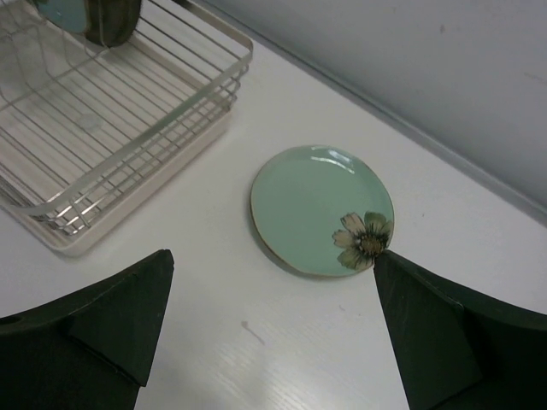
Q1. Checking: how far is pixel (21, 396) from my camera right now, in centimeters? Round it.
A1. Close to 6 centimeters.

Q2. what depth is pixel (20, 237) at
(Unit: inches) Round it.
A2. 15 inches from the camera.

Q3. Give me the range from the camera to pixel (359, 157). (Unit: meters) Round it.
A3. 0.52 meters, roughly.

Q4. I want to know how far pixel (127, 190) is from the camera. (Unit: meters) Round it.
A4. Looks like 0.40 meters.

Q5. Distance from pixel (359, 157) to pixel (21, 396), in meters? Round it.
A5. Roughly 0.51 meters.

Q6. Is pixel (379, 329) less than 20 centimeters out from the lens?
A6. Nope.

